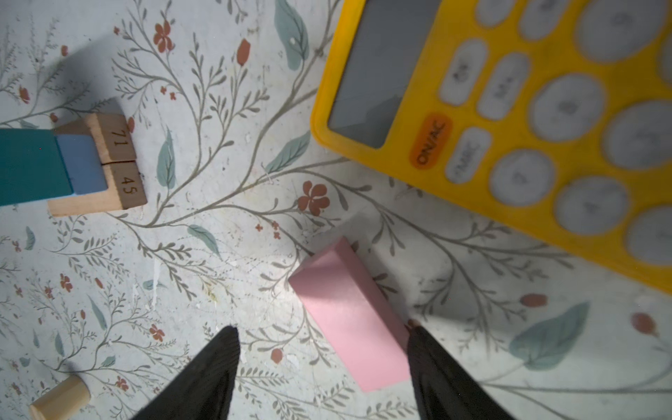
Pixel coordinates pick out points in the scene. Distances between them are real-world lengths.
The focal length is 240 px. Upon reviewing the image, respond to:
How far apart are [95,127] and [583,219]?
0.212 m

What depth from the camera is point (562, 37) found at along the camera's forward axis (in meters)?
0.060

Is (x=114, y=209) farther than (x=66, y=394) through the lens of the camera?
No

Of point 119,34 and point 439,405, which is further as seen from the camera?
point 119,34

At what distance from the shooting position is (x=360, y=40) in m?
0.074

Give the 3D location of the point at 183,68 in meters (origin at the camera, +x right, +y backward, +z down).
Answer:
(-0.070, -0.117, -0.064)

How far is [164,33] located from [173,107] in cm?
3.2

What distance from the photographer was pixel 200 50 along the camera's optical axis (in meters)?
0.112

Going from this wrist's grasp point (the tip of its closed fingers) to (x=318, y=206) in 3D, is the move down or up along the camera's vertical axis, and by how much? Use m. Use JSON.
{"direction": "up", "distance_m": 0.050}

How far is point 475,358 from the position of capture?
10.1 cm

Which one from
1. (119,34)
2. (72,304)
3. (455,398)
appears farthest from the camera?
(72,304)

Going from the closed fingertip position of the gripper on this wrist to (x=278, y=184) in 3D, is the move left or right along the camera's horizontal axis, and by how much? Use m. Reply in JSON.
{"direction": "left", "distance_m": 0.021}

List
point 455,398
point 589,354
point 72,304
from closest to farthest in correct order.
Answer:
point 455,398 < point 589,354 < point 72,304

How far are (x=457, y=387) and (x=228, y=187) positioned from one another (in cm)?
11.9

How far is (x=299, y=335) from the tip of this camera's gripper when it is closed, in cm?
4.2

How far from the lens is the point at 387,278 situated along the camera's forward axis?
10.7 cm

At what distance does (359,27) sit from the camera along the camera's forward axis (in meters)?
0.074

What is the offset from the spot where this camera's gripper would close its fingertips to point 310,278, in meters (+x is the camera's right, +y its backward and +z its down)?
(-0.005, -0.008, -0.020)

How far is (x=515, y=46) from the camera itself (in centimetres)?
6.3

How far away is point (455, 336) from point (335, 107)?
0.337 ft

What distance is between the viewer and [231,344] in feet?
0.287

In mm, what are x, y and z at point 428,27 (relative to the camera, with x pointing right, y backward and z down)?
(30, -68, -48)

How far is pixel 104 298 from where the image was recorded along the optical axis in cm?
18.7

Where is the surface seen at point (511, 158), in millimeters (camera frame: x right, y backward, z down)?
(56, -69, -13)

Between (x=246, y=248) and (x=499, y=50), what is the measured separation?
128 mm
